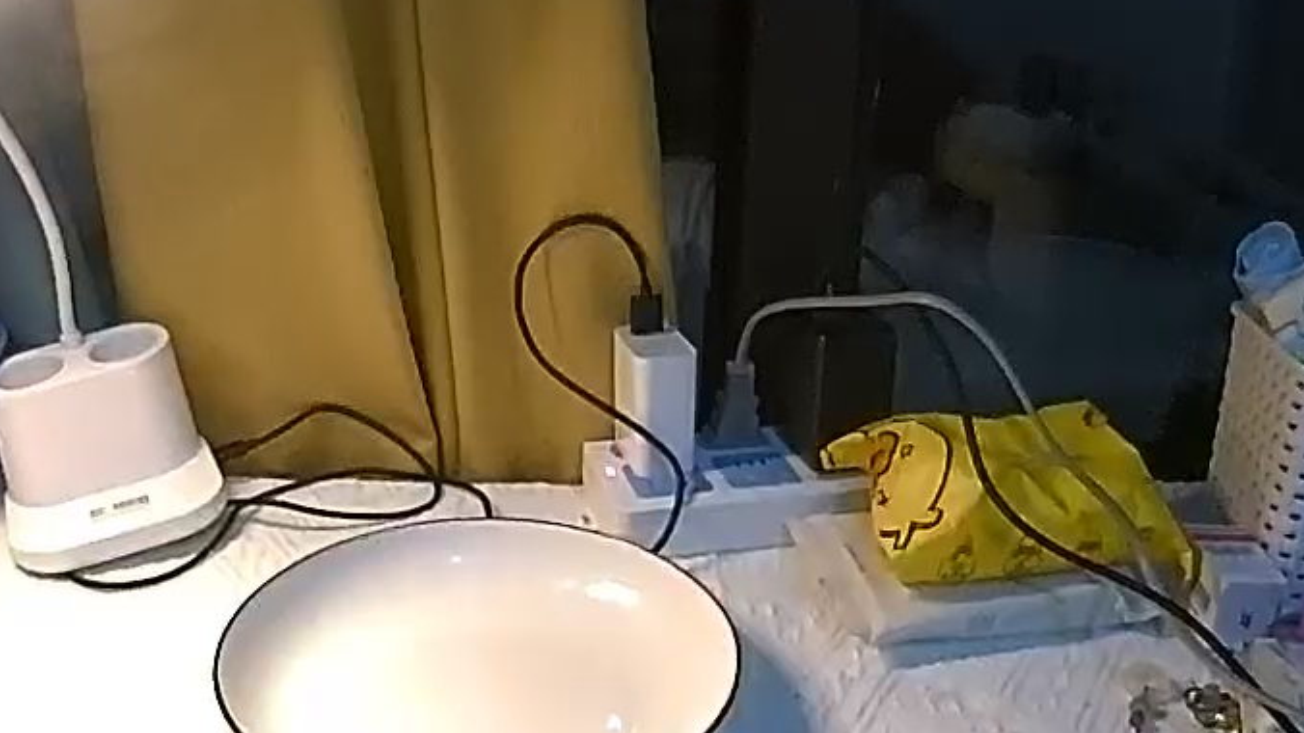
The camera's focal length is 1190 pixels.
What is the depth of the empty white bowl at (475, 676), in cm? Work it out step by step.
Real size ~ 17.6 cm
Edges: (213, 681), (739, 681)
Size in the image = 739 - 213 = 526 px
Distance = focal length * real size / size in the image = 1190 * 17.6 / 526 = 39.8 cm
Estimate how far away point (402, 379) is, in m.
0.563
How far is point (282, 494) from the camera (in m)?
0.572
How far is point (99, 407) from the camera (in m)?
0.519
